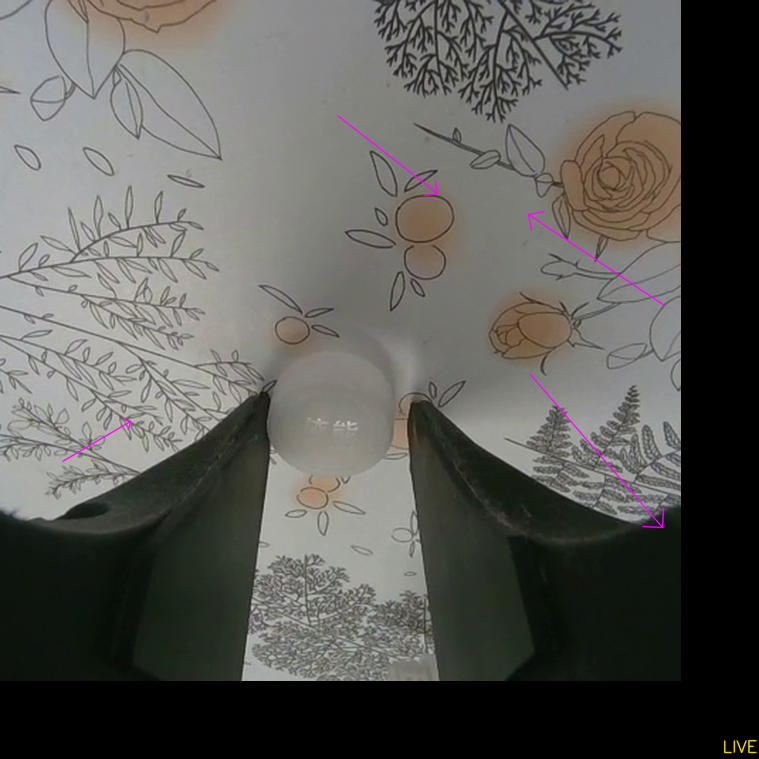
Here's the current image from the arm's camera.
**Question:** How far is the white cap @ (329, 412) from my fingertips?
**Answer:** Right now, the white cap @ (329, 412) is 0.6 in from the gripper tips.

